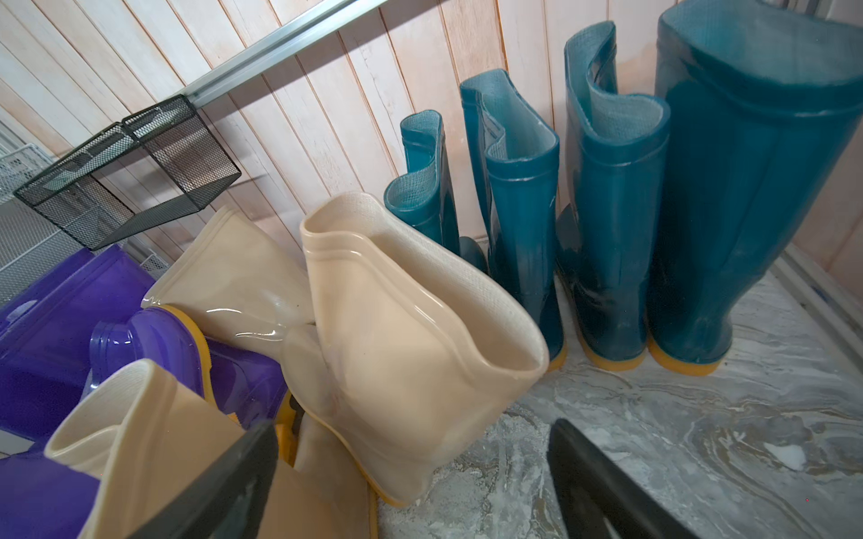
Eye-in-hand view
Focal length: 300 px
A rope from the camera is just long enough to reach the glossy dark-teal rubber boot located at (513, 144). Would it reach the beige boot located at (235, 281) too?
No.

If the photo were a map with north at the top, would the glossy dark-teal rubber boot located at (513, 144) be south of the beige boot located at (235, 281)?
No.

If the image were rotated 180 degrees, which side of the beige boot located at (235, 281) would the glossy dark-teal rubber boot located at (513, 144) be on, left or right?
Left.

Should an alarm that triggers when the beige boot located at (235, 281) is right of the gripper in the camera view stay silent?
Yes.

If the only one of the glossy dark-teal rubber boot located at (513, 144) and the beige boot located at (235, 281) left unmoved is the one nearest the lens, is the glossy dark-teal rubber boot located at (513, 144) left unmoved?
Yes.

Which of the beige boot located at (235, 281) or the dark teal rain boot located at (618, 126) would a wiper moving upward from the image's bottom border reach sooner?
The beige boot.

